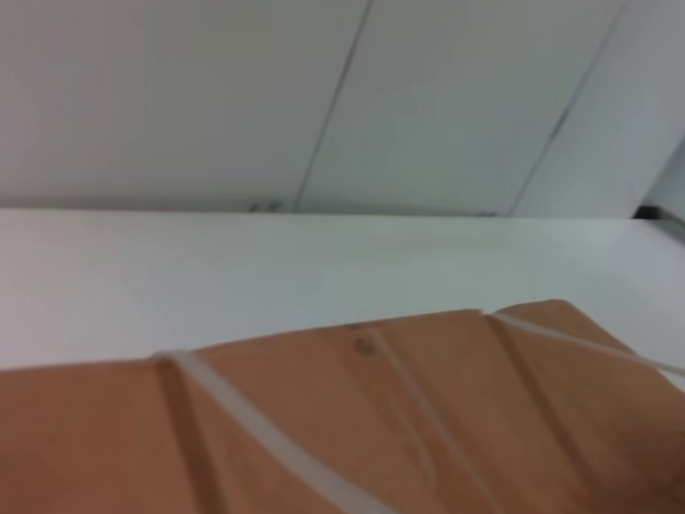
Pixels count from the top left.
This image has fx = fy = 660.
### Looking at this photo, is point x=86, y=257 or point x=248, y=175 farther from where the picture was taken?
point x=248, y=175

### how far away is the box at x=288, y=392 from the camera in this shot
Report lengths in millimetres.
504

### Estimate, in the real 3D scene, the distance from point x=501, y=88 to point x=86, y=257. Report lengths in millimetres.
572

### Which one is deeper in the image, point x=501, y=88 or point x=106, y=117?
point x=501, y=88

### Please report the distance between the lens and point x=433, y=75. Report lengths in millimetres.
816

